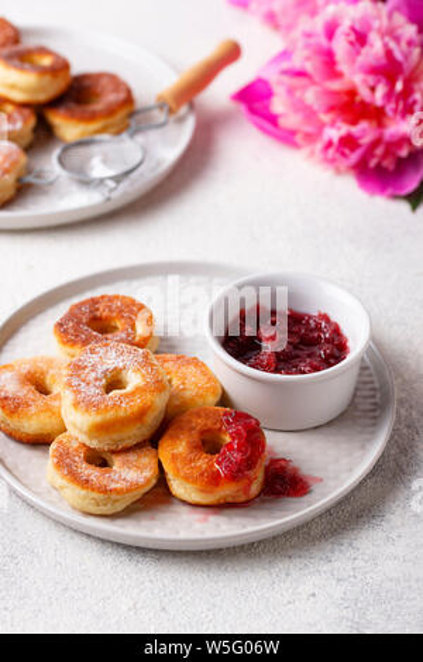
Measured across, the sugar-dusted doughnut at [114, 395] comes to fifty-eight millimetres.
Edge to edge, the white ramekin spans ninety millimetres.
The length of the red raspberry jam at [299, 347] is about sixty-nine millimetres.
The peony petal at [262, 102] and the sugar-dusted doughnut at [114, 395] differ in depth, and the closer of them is the sugar-dusted doughnut.
